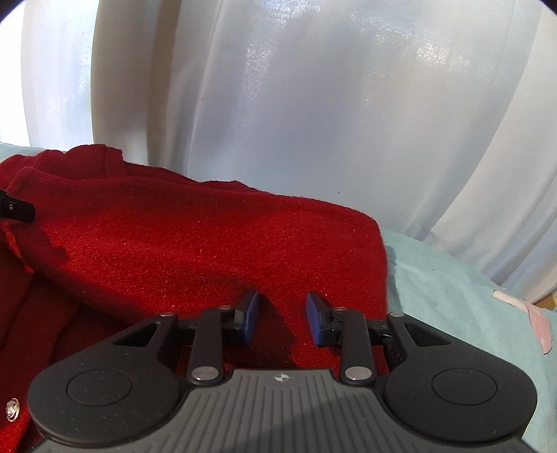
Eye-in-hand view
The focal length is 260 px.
Depth-wise, which is further back, the point at (457, 362) or the point at (361, 184)?
Options: the point at (361, 184) | the point at (457, 362)
Answer:
the point at (361, 184)
Am I right that the point at (79, 355) is closer to the camera than the point at (302, 298), or not?
Options: Yes | No
Answer:
Yes
Compared with the point at (453, 408), is the point at (99, 121) closer to the camera?
Options: No | Yes
Answer:
No
In this picture, how far from the camera is the point at (328, 154)?
Options: 13 cm | 29 cm
Answer:
29 cm
